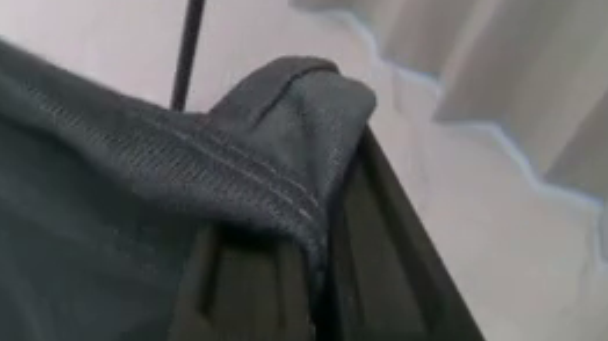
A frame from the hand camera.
Prompt: depth of the surface at (486, 182)
Response: Estimated at 1.53m.

Prompt: depth of the surface at (493, 144)
Response: Estimated at 1.59m.

Prompt: depth of the surface at (548, 107)
Response: Estimated at 1.49m.

Prompt: depth of the surface at (562, 10)
Response: Estimated at 1.37m.

